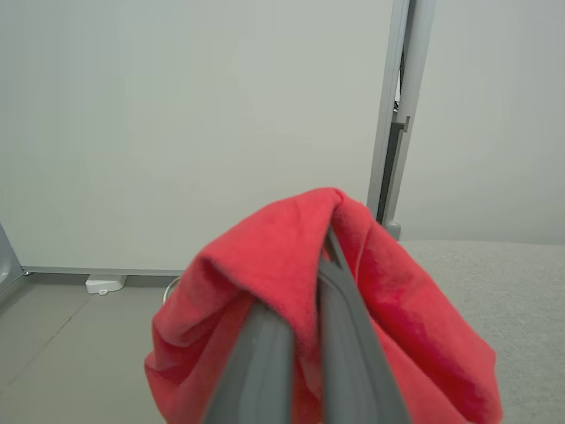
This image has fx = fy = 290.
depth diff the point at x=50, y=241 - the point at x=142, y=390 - 7.9 inches
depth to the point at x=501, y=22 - 19.2 inches
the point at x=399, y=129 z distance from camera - 23.8 inches
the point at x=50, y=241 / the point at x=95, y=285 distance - 6.3 inches
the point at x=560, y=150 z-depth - 23.0 inches
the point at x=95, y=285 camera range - 33.4 inches
